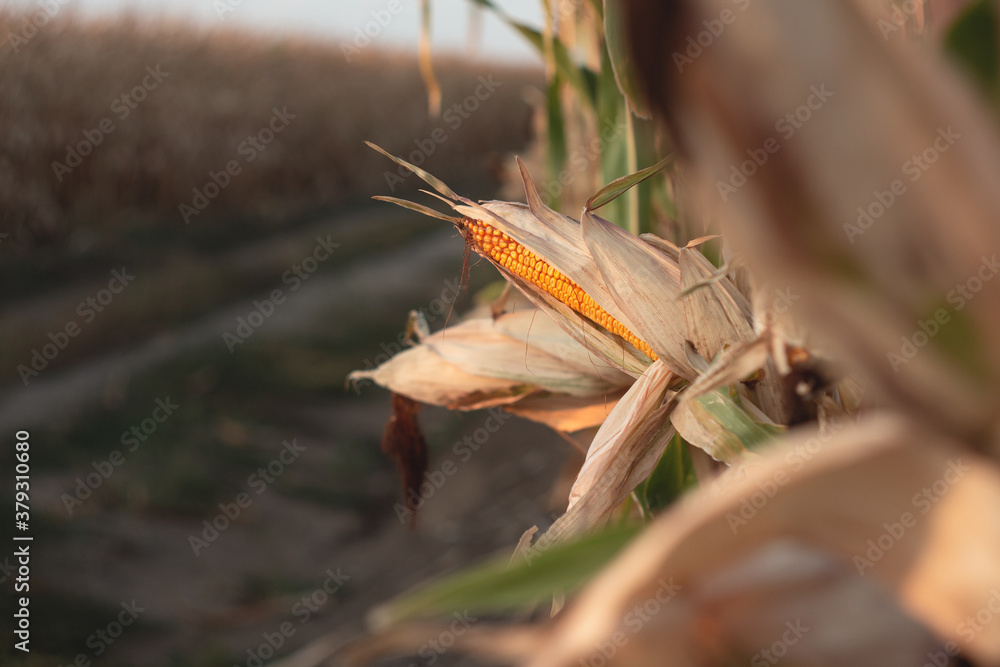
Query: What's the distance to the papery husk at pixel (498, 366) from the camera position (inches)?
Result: 23.4 inches.
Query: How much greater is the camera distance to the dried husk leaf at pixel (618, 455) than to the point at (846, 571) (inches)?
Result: 7.9 inches.
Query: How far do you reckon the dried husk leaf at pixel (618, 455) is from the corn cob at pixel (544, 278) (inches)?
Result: 4.7 inches.
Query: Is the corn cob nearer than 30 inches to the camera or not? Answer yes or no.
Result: Yes.
